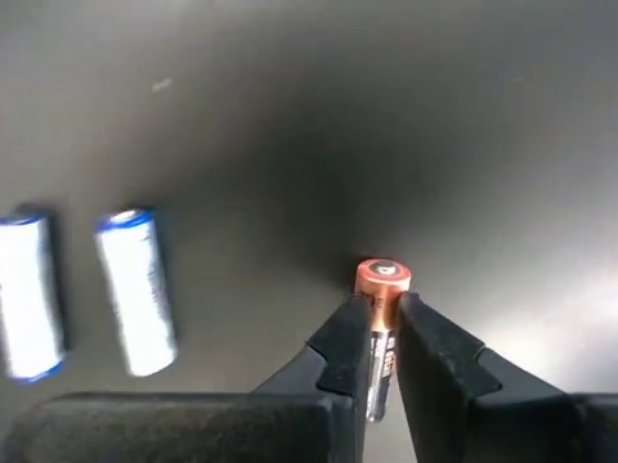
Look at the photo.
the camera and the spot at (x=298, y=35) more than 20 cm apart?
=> no
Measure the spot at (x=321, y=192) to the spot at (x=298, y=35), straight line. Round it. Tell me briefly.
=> Straight line: 4 cm.
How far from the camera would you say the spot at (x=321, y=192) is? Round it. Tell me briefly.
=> Approximately 12 cm.
